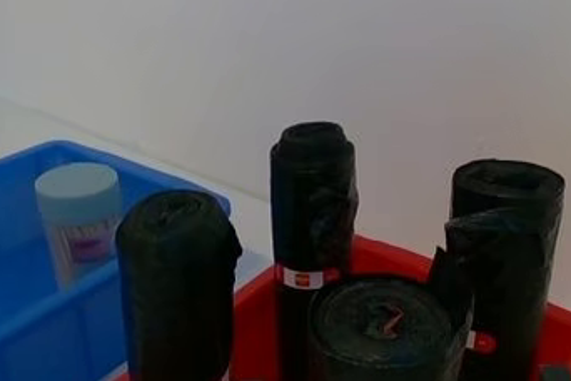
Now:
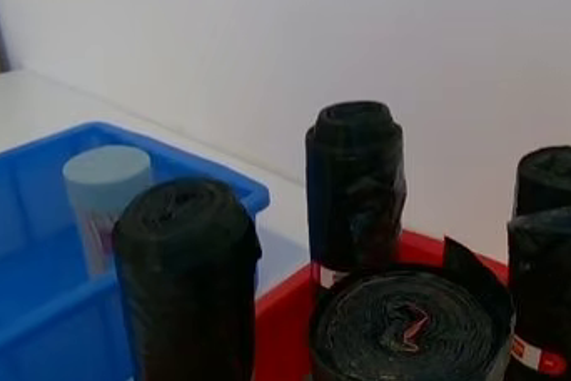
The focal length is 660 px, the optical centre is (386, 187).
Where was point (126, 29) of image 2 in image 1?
[81, 50]
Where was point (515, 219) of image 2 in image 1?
[451, 221]
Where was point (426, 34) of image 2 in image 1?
[371, 59]
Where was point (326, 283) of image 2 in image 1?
[289, 282]
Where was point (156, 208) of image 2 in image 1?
[152, 214]
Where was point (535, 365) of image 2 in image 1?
[471, 345]
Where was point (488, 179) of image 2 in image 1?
[429, 190]
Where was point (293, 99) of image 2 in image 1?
[247, 118]
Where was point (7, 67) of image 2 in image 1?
out of view
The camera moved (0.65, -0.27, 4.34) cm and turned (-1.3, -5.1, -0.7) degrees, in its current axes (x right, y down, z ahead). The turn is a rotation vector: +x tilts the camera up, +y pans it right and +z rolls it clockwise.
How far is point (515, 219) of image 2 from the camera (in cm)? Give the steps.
In image 1: (451, 221)
Lens distortion: small
Corrected for the turn = (451, 221) rotated by (1.3, 5.1, 0.7) degrees = (511, 207)
Parallax in y = 207 - 219 = -12 px
Pixels from centre = 207 - 187 = 20 px
Depth = (focal length * move down - pixels from centre * move ahead) / parallax = (660 * (-0.27) - 20 * 4.34) / (-12) = (-178.2 - 86.8) / (-12) = -265 / (-12) = 22.1 cm
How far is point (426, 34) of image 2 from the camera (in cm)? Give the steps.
In image 1: (371, 59)
Lens distortion: small
Corrected for the turn = (371, 59) rotated by (1.3, 5.1, 0.7) degrees = (432, 43)
Parallax in y = 43 - 34 = 9 px, too small to triangulate
Depth ~ 42.1 cm
